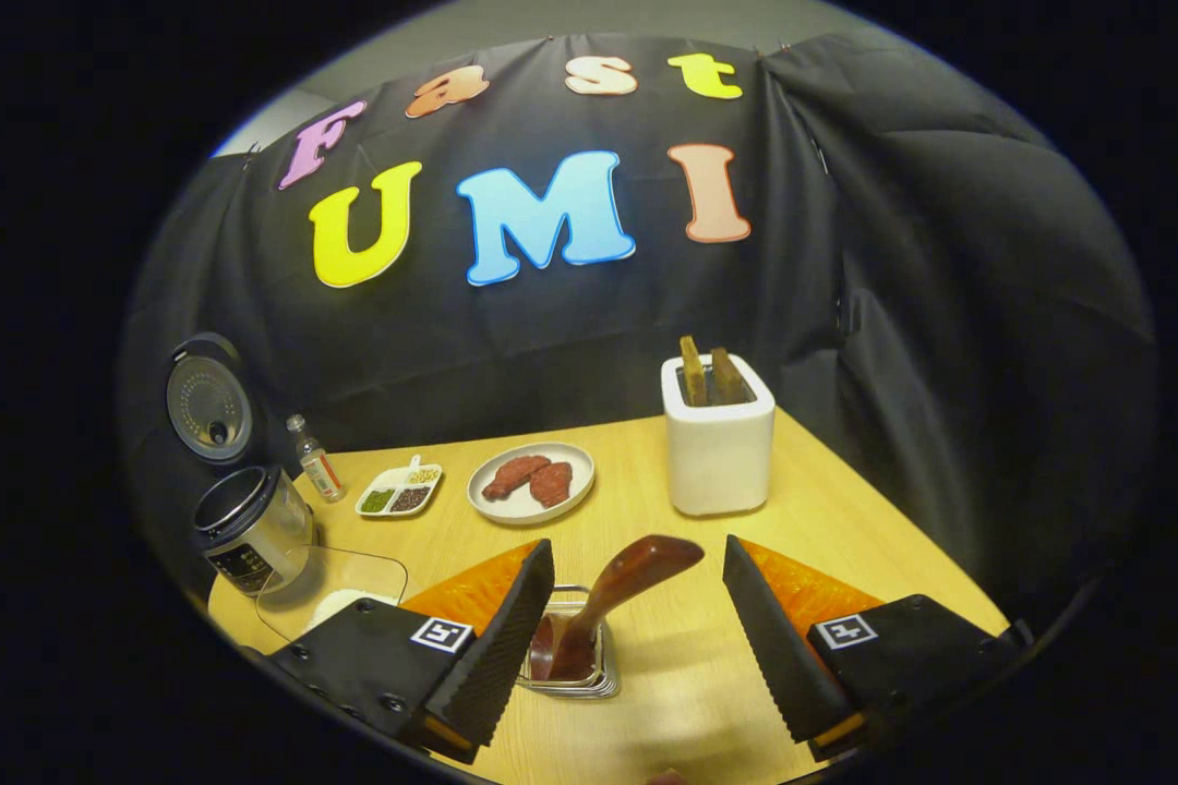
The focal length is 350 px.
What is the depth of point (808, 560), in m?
0.287
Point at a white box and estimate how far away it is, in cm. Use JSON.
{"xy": [719, 434], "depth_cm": 33.5}
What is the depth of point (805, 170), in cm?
64.6
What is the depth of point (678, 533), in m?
0.369
